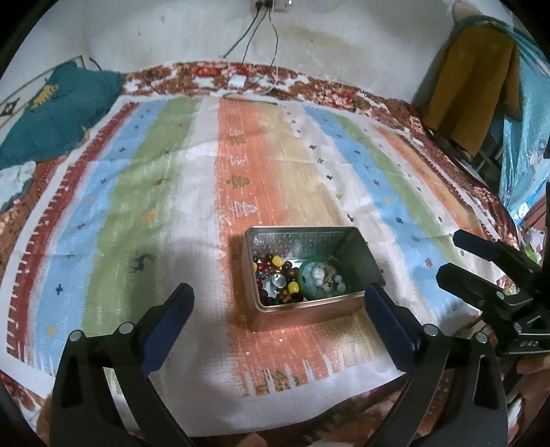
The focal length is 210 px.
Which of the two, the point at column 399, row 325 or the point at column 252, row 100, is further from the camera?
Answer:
point at column 252, row 100
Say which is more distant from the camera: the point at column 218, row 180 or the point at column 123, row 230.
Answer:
point at column 218, row 180
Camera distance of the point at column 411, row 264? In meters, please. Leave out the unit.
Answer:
0.319
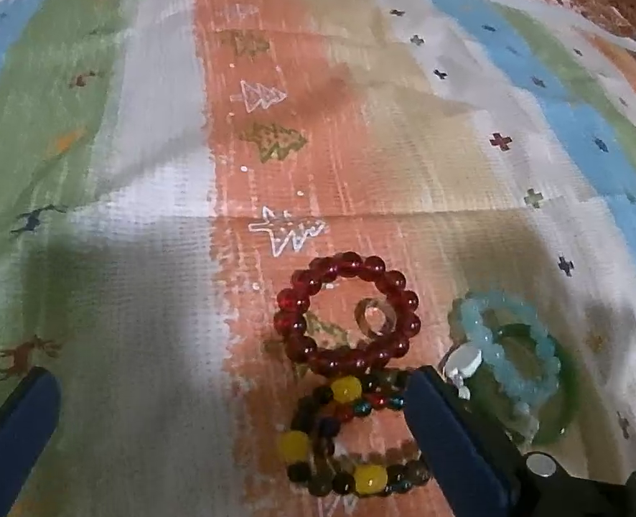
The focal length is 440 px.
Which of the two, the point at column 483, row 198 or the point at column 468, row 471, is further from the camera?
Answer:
point at column 483, row 198
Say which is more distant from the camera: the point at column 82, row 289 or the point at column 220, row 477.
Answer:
point at column 82, row 289
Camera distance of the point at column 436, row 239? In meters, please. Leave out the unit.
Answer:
0.267
